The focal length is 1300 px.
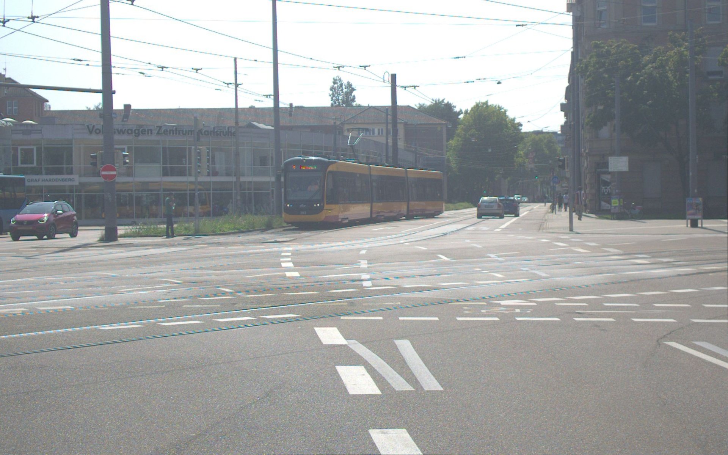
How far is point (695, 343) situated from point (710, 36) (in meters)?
65.2

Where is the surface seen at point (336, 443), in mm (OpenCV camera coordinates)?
(-159, 1388, 8230)

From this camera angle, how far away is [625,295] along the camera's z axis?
60.3ft

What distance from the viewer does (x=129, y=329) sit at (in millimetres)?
14359

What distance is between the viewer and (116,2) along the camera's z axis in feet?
151

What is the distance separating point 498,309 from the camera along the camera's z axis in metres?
16.4

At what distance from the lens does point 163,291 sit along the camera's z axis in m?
20.2

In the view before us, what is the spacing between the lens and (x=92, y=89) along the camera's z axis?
46.4m

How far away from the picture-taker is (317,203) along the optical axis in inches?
2385

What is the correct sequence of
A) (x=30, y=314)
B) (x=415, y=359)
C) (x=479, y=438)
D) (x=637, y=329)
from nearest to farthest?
(x=479, y=438) → (x=415, y=359) → (x=637, y=329) → (x=30, y=314)

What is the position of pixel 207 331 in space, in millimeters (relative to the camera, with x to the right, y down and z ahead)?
(-1692, 1185, 14234)

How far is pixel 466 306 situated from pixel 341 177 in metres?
45.1

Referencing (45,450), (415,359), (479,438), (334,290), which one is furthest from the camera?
(334,290)

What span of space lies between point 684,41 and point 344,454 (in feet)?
233

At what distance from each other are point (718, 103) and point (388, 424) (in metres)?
69.0

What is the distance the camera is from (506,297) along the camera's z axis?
59.6 feet

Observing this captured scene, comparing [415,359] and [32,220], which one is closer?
[415,359]

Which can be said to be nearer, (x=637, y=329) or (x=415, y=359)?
(x=415, y=359)

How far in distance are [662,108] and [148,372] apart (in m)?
65.6

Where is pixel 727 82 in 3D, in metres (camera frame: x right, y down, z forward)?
(21.46, -8.17, 76.28)

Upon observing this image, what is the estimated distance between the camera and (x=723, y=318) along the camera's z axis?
52.3ft

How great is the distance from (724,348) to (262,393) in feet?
17.4
